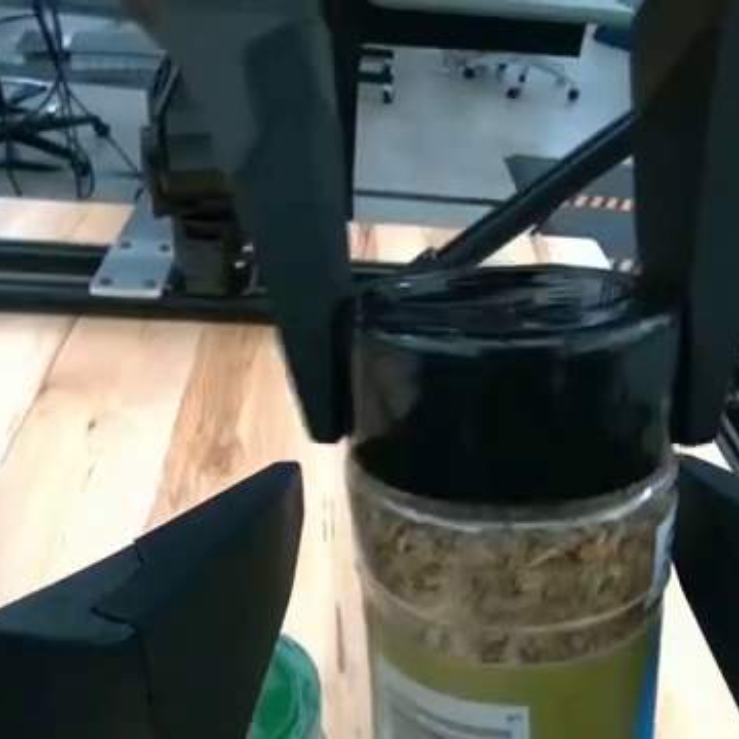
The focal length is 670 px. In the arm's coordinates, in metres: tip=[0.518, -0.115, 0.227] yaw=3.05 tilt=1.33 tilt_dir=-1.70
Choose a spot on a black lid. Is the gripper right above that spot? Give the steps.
Black lid: pixel (514, 358)
Going straight down, the gripper lands at: (483, 491)
Gap right in the image ~ -0.006 m, after correcting for the viewing angle (in raw pixels, the point is right of the landing spot)
Gap up in the image ~ -0.023 m, after correcting for the viewing angle (in raw pixels, the point is above the landing spot)
Image right, in the arm's axes = (cos(yaw), sin(yaw)) = (cos(3.05), sin(3.05)) = (-0.996, 0.091)
Image up, in the arm's axes = (-sin(yaw), cos(yaw)) = (-0.091, -0.996)
Move = gap right * image right + gap up * image up = -0.006 * (-0.996, 0.091) + (-0.023) * (-0.091, -0.996) = (0.008, 0.022) m
Target = tip + move = (0.518, -0.115) + (0.008, 0.022) = (0.526, -0.093) m
Distance to move = sqrt(0.008**2 + 0.022**2) = 0.023 m
Lined up (within 0.02 m)? 0.023 >= 0.02, so no
